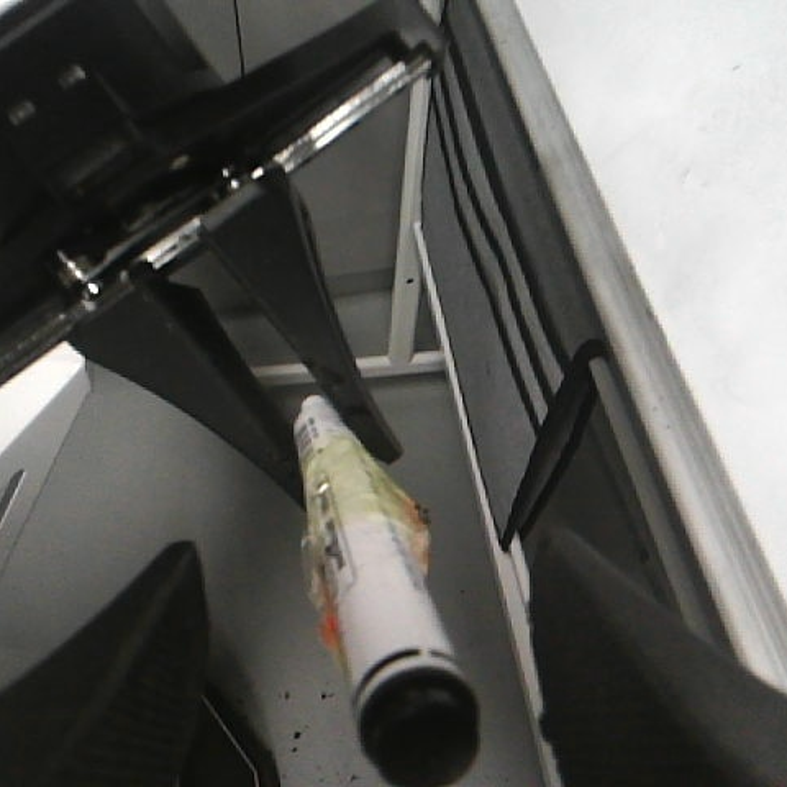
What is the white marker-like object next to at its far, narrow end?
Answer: Its narrow end is next to the dark gripper fingers extending from the upper left.
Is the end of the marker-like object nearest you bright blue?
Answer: No, the end nearest you is black.
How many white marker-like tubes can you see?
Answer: There is one white marker-like tube.
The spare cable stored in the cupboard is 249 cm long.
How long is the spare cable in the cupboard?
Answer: The spare cable is 249 cm long.
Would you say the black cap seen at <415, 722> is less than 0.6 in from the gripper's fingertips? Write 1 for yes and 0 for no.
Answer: 0
